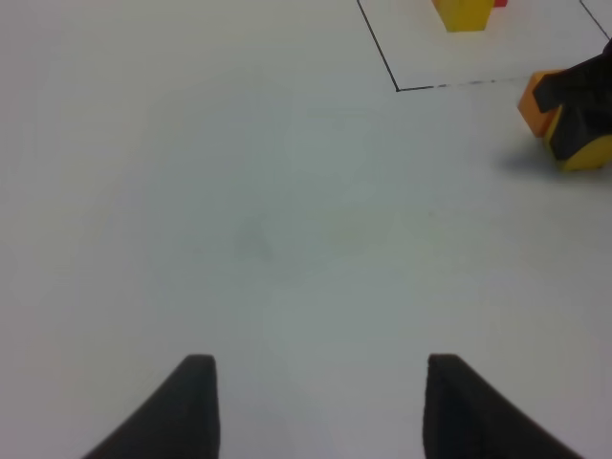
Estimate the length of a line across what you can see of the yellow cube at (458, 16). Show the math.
Physical size ≈ 5.0 cm
Opposite edges: (440, 16), (489, 16)
Size in the image = 489 − 440 = 49 px
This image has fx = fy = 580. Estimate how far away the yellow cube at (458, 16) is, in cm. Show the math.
Distance from the camera = focal length × physical size ÷ size in the image = 580 × 5.0 ÷ 49 = 59.2 cm
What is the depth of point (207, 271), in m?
0.42
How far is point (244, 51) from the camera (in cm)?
57.3
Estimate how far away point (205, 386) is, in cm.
10.8
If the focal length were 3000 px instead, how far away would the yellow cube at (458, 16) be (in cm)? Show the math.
Distance from the camera = focal length × physical size ÷ size in the image = 3000 × 5.0 ÷ 49 = 306.1 cm
